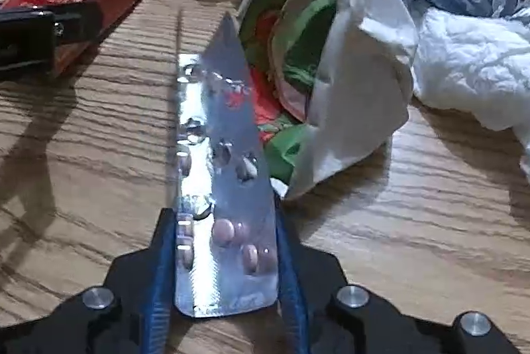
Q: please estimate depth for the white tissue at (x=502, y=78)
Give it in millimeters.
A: about 123 mm
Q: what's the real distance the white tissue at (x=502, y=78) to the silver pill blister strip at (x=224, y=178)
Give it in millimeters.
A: about 107 mm
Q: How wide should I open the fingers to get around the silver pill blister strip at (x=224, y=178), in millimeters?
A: about 30 mm
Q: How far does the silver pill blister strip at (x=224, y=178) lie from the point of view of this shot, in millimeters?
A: about 129 mm
